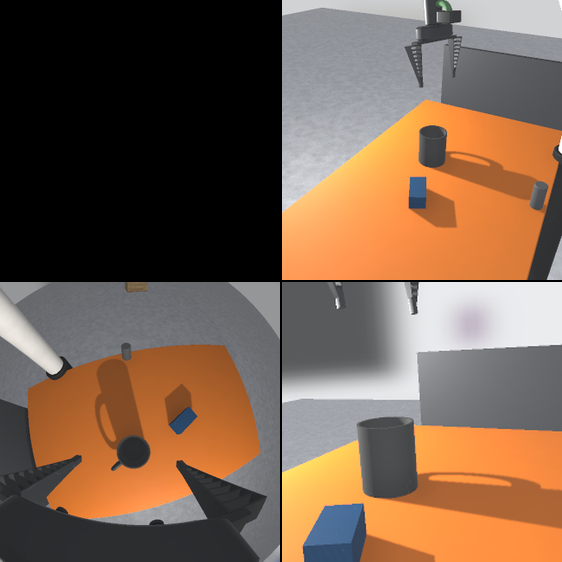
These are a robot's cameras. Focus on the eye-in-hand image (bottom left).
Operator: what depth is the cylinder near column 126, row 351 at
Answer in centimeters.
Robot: 33.7
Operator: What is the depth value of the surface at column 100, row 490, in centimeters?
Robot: 33.2
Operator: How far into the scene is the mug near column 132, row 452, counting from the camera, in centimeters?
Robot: 34.7
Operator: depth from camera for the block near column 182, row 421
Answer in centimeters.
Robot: 33.6
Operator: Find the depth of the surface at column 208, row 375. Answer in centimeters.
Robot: 39.5
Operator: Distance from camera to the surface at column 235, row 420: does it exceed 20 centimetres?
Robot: yes
